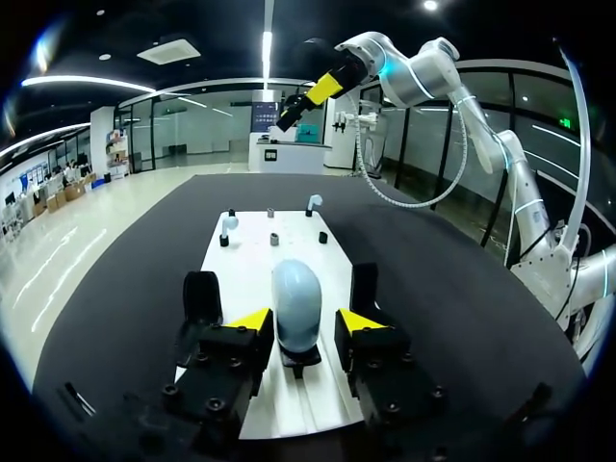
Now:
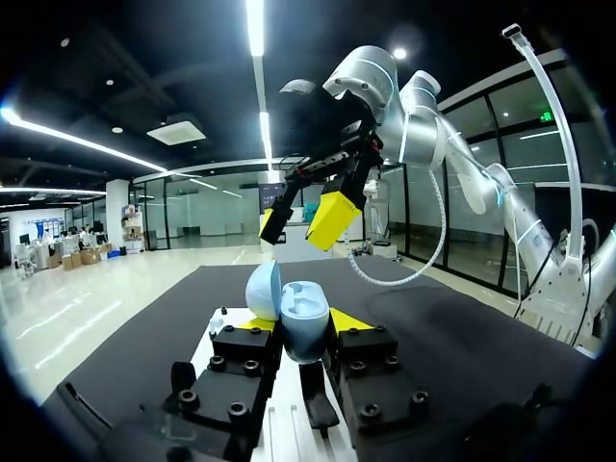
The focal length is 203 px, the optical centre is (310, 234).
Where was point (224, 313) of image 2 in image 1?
[231, 218]
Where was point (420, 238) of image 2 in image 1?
[409, 179]
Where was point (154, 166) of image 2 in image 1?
[142, 87]
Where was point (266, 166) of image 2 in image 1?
[261, 84]
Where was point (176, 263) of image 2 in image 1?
[161, 183]
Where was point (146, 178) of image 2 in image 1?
[133, 101]
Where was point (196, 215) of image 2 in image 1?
[184, 133]
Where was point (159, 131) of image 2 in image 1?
[150, 51]
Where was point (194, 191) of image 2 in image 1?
[183, 109]
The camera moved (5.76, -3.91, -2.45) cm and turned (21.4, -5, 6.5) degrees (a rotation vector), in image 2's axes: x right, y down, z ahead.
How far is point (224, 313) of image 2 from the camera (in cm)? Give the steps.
Match in image 1: (231, 218)
Lens distortion: too large to triangulate
Depth by eye ~ 30.7 cm
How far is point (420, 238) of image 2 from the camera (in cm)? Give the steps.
Match in image 1: (409, 179)
Lens distortion: too large to triangulate
Depth by eye ~ 297.4 cm
